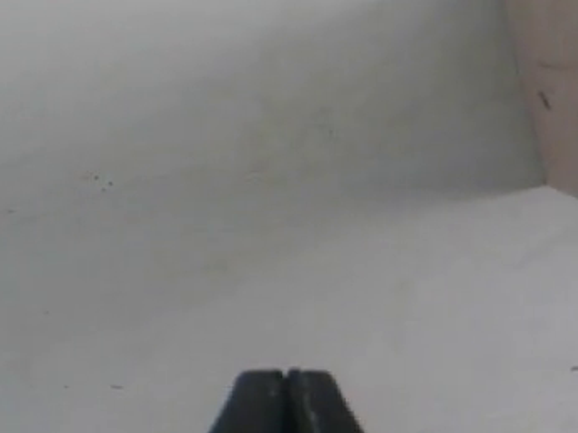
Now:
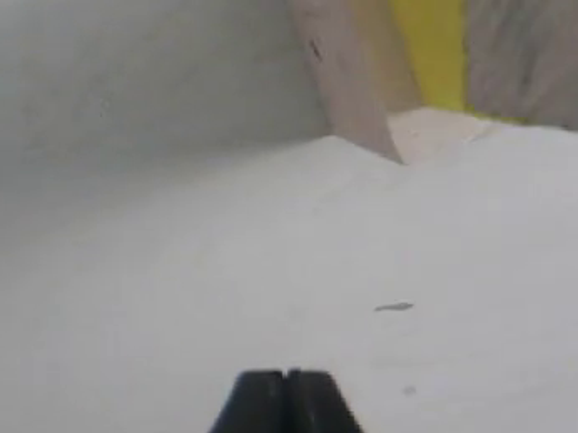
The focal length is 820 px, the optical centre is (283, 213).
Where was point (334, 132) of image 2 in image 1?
[551, 184]
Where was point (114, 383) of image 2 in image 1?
hidden
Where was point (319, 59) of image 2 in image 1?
[548, 110]
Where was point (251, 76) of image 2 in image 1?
[469, 121]
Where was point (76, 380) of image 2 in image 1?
hidden
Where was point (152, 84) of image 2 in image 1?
[372, 122]
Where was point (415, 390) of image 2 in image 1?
out of view
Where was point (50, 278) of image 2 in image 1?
[254, 300]
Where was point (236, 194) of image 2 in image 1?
[441, 237]
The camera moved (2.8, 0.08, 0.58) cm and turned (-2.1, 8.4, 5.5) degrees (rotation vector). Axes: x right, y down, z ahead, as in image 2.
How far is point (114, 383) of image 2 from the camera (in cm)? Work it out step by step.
In image 1: hidden, so can't triangulate
Estimated depth ≈ 28.1 cm
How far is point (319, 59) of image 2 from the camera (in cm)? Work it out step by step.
In image 1: (548, 110)
Lens distortion: small
Without the rotation = (548, 110) rotated by (2.1, -8.4, -5.5) degrees = (410, 65)
Parallax in x = 410 − 319 = 91 px
Pixels from centre = 410 − 283 = 127 px
Depth = (focal length × move right − pixels from centre × move ahead) / parallax = (820 × 2.8 − 127 × 0.58) / 91 = (2296 − 73.66) / 91 = 2222.34 / 91 = 24.4 cm
